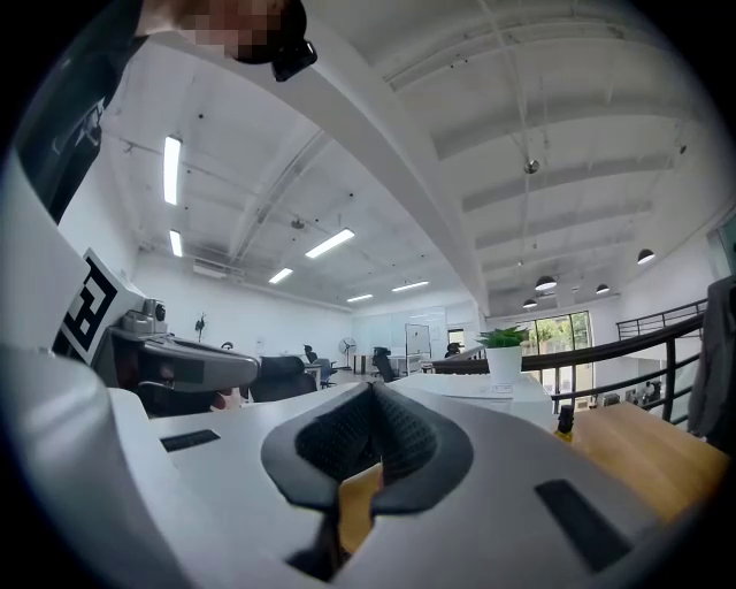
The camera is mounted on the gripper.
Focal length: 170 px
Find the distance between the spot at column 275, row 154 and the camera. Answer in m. 1.91 meters
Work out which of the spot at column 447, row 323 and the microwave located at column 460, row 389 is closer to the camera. the microwave located at column 460, row 389
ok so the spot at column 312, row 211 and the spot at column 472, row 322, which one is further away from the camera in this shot the spot at column 472, row 322
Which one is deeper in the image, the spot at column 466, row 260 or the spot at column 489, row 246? the spot at column 489, row 246
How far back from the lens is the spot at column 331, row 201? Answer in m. 3.07 meters
